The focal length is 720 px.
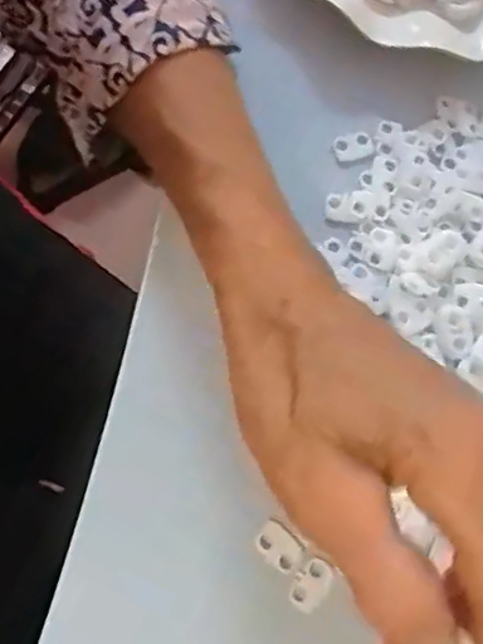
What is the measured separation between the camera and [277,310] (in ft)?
0.718

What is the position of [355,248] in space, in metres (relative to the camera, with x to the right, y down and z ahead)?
(0.050, -0.033, 0.311)

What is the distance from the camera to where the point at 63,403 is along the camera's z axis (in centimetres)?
51.2

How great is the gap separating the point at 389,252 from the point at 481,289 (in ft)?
0.140

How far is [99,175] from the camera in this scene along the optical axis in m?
1.133

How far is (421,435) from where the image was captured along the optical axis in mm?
195

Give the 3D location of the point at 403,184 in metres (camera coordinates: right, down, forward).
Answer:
(0.072, -0.062, 0.314)

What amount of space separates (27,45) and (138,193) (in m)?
0.788

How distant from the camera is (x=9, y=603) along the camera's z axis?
50.2 centimetres

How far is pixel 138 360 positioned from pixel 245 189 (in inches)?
3.36

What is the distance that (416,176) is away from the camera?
315 millimetres

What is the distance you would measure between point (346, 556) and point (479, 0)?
256mm

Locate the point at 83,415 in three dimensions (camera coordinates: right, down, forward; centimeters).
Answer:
(-10.8, 6.1, 51.6)

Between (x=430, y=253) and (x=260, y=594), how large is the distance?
149 mm

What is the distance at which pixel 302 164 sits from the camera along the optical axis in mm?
315

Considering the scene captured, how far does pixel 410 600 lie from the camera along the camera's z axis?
7.68 inches

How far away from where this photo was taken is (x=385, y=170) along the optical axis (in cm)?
31.6

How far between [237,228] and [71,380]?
1.008 ft
